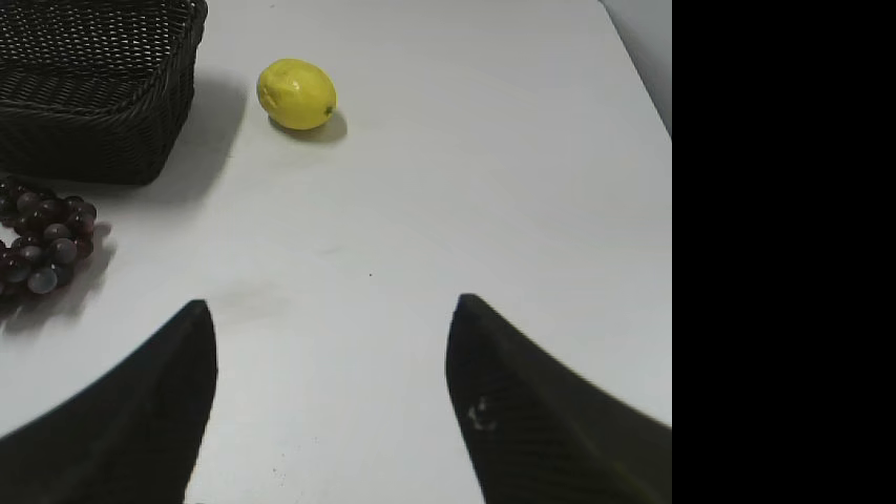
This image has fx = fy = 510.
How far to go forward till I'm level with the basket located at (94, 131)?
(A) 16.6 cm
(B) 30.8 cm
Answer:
(B) 30.8 cm
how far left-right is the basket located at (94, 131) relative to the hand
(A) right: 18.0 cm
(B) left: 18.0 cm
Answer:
(B) left: 18.0 cm
